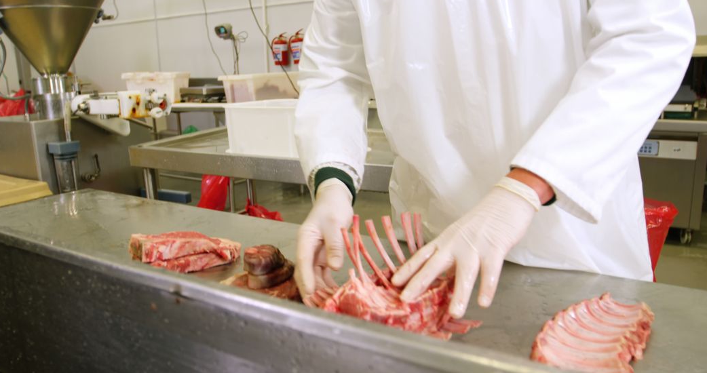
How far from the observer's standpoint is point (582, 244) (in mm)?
1116

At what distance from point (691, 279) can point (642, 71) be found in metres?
2.55

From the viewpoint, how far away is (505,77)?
3.48 feet

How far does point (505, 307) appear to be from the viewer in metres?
0.98

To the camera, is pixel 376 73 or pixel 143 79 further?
pixel 143 79

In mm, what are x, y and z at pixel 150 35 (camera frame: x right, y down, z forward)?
(-2214, -1645, 5856)

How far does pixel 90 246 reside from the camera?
1.39 metres

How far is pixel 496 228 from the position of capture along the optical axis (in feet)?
2.81

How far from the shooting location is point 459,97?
3.68ft

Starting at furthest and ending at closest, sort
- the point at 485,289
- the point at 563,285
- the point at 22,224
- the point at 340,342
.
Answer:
the point at 22,224, the point at 563,285, the point at 485,289, the point at 340,342

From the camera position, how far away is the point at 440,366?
0.54 meters

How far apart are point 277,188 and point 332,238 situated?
4.32 meters

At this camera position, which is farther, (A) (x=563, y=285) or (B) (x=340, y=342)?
(A) (x=563, y=285)

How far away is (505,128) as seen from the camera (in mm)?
1091

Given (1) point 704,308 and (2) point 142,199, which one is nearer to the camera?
(1) point 704,308

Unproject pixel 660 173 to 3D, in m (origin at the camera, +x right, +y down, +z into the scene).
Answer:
(1.81, -0.08, 3.18)

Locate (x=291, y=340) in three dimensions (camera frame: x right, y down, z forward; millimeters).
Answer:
(-74, 183, 637)

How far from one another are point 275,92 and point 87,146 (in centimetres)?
151

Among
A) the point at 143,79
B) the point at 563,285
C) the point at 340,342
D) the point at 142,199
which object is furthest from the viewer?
the point at 143,79

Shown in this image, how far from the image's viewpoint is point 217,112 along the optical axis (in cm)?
430

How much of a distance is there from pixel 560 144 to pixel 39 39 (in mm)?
2129

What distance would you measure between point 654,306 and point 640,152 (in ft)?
8.37

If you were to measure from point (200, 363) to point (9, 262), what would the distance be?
0.56 meters
